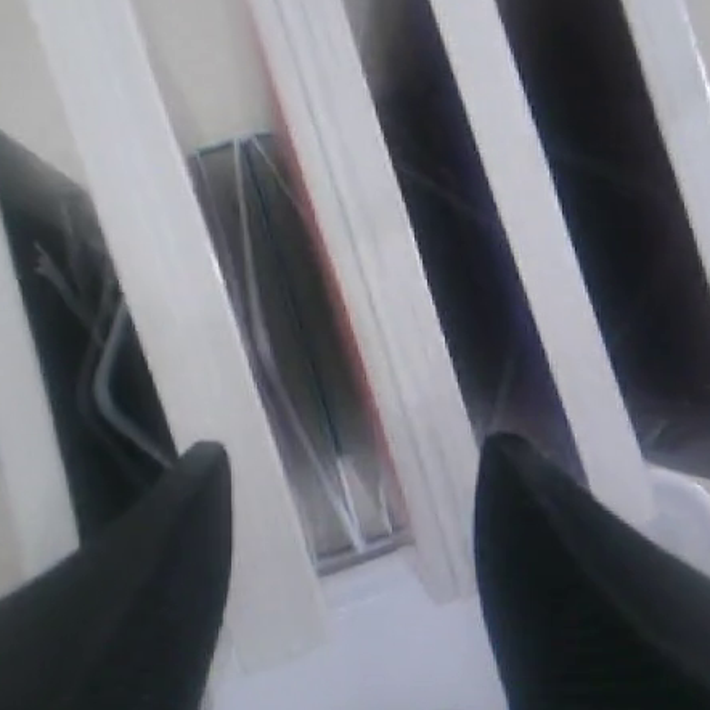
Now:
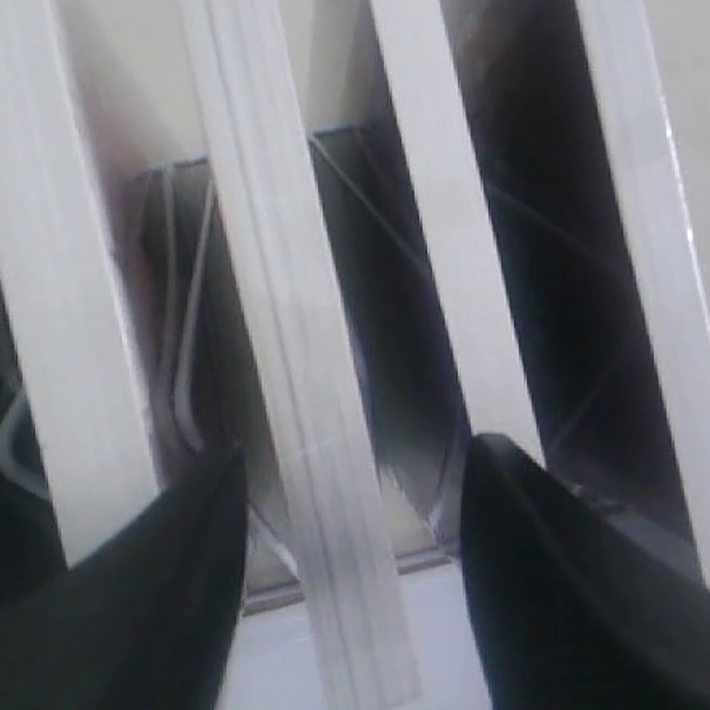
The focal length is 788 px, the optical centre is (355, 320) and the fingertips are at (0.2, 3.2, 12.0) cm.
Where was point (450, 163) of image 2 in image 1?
[512, 126]
